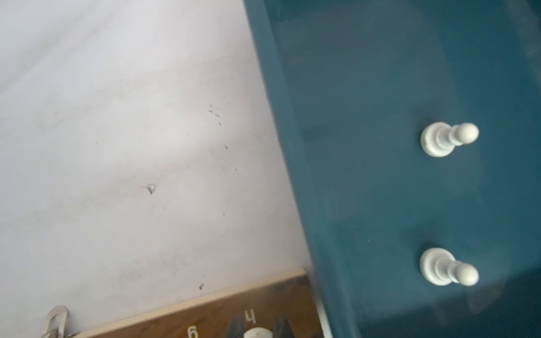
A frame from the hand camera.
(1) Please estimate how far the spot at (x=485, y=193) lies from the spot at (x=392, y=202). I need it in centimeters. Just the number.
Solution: 4.7
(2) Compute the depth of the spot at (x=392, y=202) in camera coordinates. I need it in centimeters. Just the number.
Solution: 13.8
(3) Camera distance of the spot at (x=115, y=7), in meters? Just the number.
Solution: 0.152
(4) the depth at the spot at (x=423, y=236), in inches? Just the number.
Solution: 5.3
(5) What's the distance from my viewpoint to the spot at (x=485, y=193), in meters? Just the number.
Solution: 0.140
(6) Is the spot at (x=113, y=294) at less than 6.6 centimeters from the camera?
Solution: no
